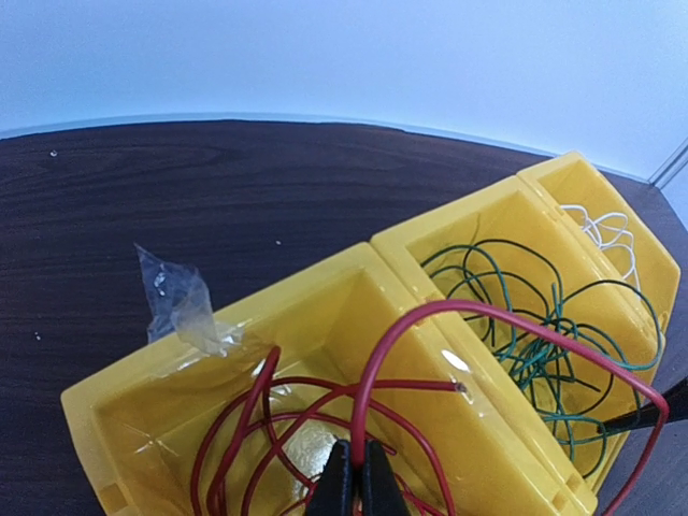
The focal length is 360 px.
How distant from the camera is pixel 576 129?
412 millimetres

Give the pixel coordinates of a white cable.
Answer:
(607,231)

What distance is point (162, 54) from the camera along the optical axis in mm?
236

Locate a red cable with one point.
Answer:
[371,366]

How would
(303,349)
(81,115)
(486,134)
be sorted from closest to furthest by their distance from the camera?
(303,349), (81,115), (486,134)

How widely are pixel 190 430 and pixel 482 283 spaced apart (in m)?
0.193

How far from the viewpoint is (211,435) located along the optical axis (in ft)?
0.467

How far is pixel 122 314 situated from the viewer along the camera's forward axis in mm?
169

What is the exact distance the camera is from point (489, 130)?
1.289ft

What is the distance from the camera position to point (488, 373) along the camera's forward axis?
0.116 meters

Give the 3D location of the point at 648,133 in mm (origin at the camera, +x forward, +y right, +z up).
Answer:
(440, 499, 227)

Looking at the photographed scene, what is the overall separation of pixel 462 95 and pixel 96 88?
360 mm

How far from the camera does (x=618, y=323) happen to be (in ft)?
0.546

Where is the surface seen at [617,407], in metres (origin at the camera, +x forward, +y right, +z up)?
(0.171, 0.163, -0.086)

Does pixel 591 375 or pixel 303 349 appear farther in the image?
pixel 591 375

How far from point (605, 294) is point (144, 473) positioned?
0.774 feet

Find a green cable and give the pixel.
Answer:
[530,367]

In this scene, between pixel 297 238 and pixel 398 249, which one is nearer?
pixel 398 249

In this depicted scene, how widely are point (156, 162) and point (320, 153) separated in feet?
0.422

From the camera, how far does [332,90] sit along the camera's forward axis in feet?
1.027
